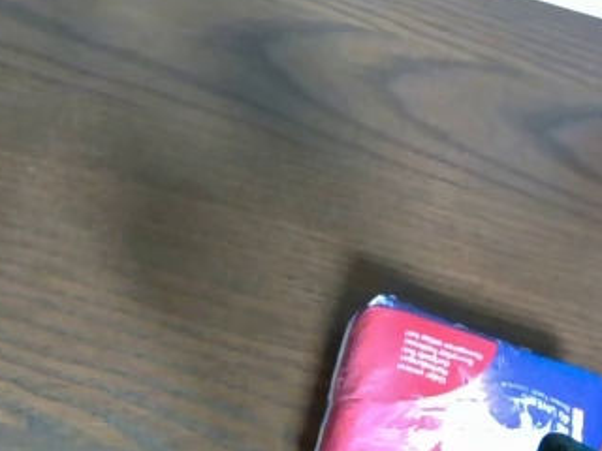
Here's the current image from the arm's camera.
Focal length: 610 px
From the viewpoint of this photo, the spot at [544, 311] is 388 millimetres away.
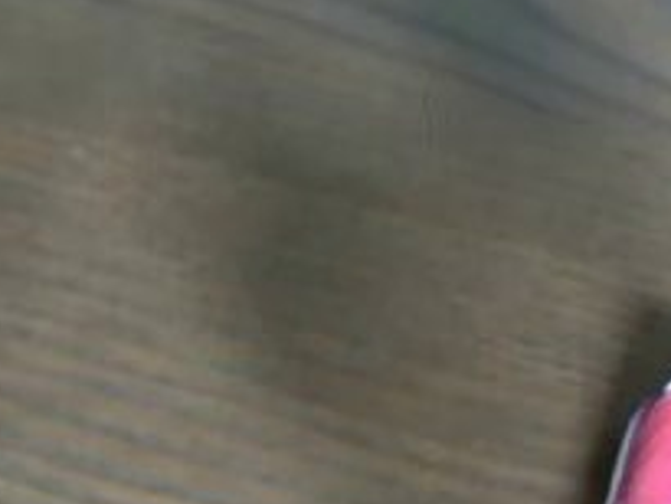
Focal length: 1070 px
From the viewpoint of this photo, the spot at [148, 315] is 341 millimetres away.
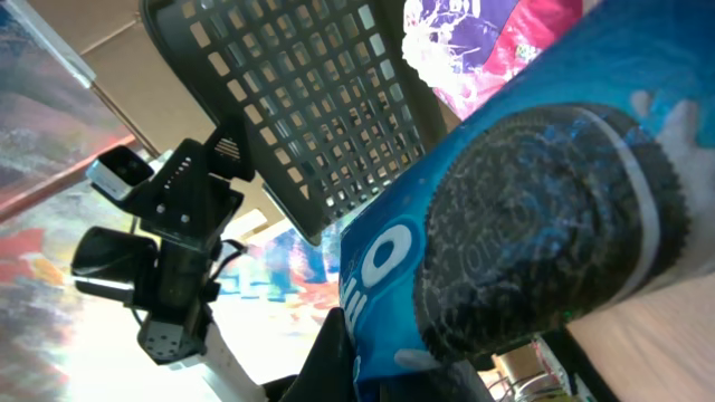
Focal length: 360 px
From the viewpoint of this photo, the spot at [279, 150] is 502 millimetres away.
